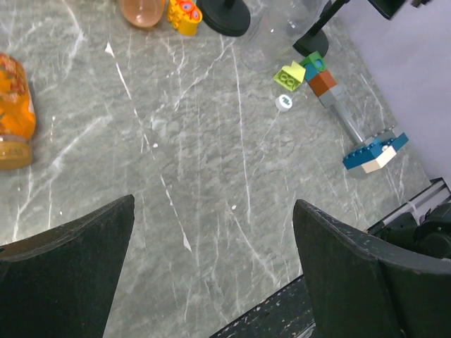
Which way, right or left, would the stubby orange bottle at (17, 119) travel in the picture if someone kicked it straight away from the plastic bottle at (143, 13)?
Left
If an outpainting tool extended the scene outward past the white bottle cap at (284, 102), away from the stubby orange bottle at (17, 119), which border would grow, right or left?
Right
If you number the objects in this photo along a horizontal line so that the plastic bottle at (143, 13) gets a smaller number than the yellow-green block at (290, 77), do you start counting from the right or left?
Left
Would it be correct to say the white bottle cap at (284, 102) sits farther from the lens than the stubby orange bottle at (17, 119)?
Yes
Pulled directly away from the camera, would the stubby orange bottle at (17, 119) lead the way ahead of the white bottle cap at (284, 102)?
No
